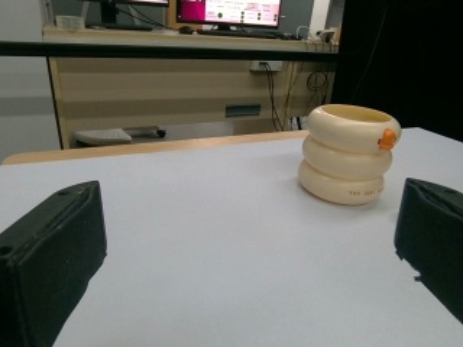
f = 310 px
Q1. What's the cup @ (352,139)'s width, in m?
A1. 0.097 metres

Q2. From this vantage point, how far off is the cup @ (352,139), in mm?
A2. 329 millimetres

